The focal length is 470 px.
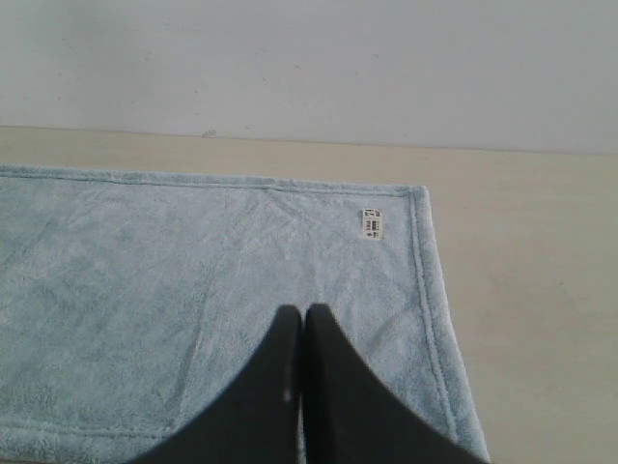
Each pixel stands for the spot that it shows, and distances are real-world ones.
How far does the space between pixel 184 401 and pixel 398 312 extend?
0.175 metres

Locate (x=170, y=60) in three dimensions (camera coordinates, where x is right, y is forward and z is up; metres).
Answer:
(-0.182, 0.636, 0.201)

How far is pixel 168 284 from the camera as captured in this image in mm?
413

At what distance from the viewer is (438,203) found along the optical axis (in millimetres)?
538

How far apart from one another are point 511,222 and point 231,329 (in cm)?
31.7

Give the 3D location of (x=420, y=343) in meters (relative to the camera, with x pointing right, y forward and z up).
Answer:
(0.085, 0.358, -0.099)

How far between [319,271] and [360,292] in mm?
45

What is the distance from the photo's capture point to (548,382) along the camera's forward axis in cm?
33.6

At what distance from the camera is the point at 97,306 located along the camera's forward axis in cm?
39.1

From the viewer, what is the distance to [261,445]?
62 millimetres

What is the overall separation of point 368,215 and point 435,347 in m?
0.188

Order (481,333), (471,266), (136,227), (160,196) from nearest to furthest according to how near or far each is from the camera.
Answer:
(481,333)
(471,266)
(136,227)
(160,196)

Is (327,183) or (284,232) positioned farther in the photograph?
(327,183)

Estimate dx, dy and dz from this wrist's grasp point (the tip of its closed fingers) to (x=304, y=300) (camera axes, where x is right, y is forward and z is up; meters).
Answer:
(-0.002, 0.277, -0.042)

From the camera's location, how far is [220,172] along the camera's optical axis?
1.974 ft

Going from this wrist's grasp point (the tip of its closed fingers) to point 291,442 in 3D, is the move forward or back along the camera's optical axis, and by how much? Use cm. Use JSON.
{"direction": "back", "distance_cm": 5.7}

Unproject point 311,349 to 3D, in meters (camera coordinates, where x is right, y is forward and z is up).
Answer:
(0.001, 0.094, -0.027)

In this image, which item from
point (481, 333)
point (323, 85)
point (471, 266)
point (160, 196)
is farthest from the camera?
point (323, 85)

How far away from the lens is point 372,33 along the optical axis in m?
0.587

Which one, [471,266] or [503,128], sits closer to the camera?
[471,266]

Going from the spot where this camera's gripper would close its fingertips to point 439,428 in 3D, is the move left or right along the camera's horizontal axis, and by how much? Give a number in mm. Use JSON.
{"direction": "right", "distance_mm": 83}

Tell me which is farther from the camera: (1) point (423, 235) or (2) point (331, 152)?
(2) point (331, 152)

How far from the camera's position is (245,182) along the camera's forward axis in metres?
0.572

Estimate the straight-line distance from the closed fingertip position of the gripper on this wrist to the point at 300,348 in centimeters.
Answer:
2.7

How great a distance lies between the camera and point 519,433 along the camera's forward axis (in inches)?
11.88

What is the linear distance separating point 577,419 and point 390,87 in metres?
0.437

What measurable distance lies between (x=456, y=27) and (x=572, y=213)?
0.252 metres
